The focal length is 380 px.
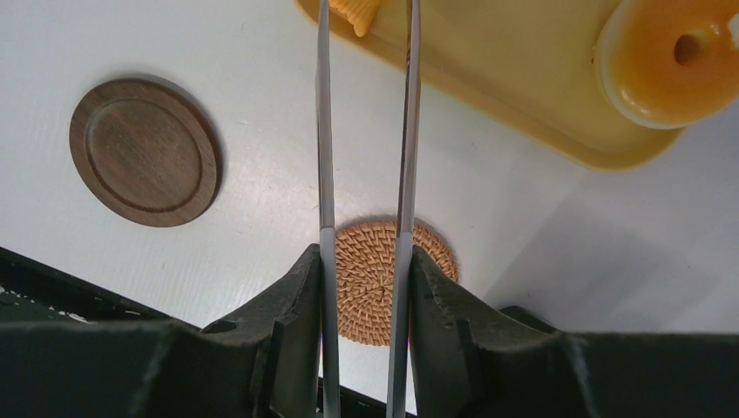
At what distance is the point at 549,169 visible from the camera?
0.717ft

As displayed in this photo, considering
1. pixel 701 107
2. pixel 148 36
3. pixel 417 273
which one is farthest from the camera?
pixel 148 36

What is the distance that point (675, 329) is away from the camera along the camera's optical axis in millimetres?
259

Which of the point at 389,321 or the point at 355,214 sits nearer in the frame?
the point at 355,214

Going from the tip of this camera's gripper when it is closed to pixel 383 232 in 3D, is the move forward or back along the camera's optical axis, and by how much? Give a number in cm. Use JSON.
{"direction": "forward", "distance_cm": 8.5}

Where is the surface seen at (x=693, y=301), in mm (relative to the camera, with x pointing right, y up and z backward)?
(215, -62, -249)

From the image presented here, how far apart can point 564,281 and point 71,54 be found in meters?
0.325

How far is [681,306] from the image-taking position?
9.90 inches

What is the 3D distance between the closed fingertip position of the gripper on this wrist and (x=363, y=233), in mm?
86

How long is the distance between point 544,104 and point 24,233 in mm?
340

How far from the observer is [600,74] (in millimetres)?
176

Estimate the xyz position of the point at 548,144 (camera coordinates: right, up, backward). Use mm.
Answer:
(96, 35, -204)

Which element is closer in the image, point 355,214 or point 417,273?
point 417,273

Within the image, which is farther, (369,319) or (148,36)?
(369,319)

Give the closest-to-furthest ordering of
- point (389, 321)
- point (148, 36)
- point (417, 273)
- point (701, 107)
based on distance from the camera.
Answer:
1. point (417, 273)
2. point (701, 107)
3. point (148, 36)
4. point (389, 321)

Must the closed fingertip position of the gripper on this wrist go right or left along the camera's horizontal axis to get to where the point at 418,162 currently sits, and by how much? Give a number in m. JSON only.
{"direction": "right", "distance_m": 0.029}

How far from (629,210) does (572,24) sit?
116 millimetres

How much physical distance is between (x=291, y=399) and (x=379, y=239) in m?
0.162

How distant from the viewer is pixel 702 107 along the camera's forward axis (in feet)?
0.555

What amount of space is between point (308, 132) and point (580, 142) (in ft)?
0.506

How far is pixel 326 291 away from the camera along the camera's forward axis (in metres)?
0.123

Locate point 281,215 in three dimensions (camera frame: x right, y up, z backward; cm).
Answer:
(-5.7, -0.4, -23.8)

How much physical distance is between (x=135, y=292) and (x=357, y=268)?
0.163m

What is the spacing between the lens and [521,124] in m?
0.204

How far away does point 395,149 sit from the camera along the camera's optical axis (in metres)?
0.218

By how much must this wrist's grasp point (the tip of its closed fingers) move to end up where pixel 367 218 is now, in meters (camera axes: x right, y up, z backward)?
(-0.002, 0.011, -0.086)

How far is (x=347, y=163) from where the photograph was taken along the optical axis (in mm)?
222
